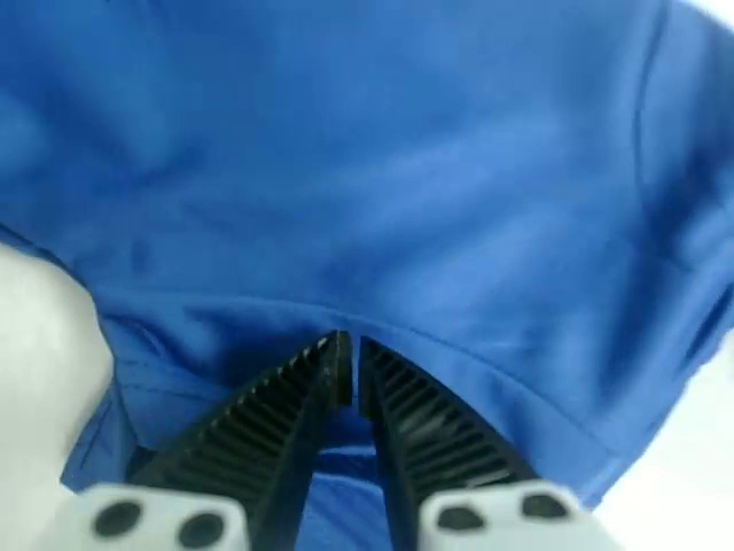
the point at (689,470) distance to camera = 156 mm
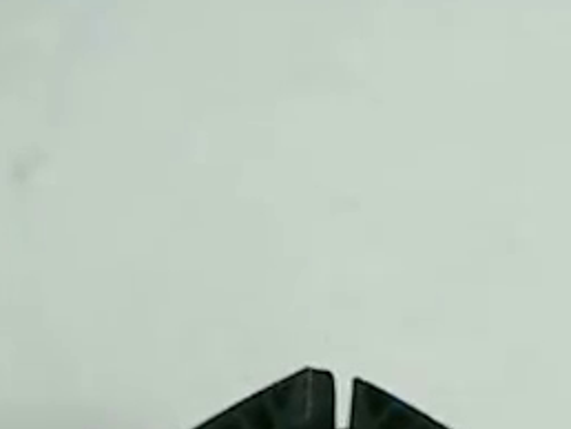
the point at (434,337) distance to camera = 197 mm
